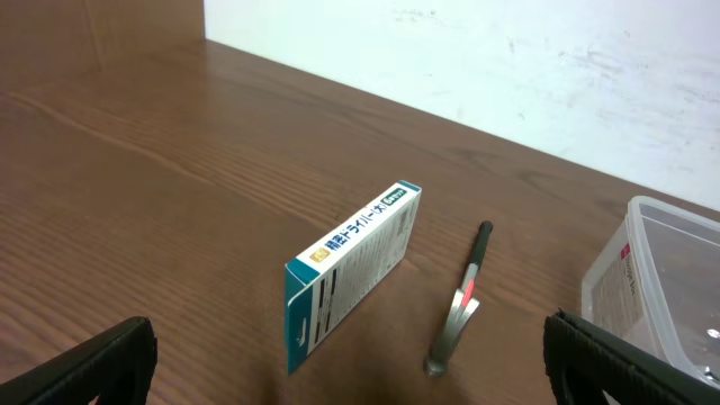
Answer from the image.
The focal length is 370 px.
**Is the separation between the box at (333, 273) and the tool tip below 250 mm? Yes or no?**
Yes

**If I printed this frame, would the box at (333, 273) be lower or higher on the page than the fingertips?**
Higher

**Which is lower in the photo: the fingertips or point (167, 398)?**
Point (167, 398)

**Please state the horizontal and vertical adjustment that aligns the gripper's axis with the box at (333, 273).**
Left 17 mm and down 63 mm

